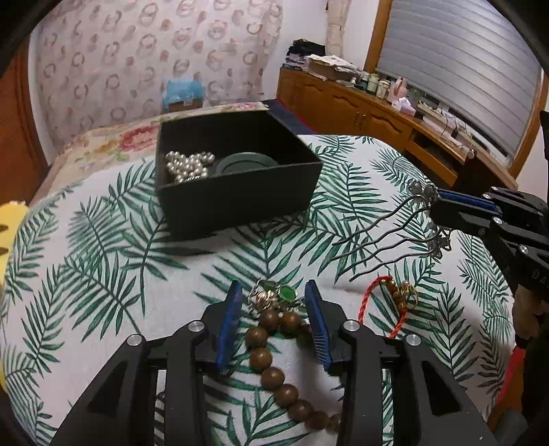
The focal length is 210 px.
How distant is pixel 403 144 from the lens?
1.023m

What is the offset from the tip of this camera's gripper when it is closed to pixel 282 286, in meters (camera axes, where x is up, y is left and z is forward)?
(-0.003, -0.006, 0.017)

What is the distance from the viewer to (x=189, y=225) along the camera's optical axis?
0.495 feet

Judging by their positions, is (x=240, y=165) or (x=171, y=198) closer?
(x=171, y=198)

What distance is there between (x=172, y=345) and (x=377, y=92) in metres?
1.864

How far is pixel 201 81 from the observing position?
4.826 feet

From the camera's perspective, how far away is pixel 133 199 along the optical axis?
181 millimetres

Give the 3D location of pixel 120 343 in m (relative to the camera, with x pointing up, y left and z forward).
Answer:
(-0.074, 0.104, 0.100)

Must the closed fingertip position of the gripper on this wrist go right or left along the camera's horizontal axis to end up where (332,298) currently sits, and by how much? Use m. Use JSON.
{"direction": "right", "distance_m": 0.044}

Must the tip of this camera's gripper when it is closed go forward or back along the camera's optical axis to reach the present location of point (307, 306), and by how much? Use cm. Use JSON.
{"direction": "back", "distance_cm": 2.1}

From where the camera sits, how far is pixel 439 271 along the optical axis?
0.587ft

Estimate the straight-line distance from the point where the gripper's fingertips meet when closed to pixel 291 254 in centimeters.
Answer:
4.4

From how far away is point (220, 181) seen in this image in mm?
132

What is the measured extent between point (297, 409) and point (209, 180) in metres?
0.149

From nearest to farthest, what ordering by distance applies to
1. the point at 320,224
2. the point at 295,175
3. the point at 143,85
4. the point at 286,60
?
the point at 295,175
the point at 320,224
the point at 143,85
the point at 286,60

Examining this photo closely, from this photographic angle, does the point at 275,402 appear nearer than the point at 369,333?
No

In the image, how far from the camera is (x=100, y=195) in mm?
177

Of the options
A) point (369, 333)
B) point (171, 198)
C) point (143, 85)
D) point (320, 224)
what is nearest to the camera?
point (369, 333)

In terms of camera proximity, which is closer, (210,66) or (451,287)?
(451,287)

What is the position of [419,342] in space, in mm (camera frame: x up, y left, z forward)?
(-43, -57, 60)

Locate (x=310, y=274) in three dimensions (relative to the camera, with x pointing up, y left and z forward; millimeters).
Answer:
(-31, -28, 159)

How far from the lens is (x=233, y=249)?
163 mm

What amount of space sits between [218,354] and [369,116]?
1.514 m

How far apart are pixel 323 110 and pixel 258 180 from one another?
5.535 ft

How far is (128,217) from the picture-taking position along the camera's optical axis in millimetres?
166

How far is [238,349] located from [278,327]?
0.096 ft
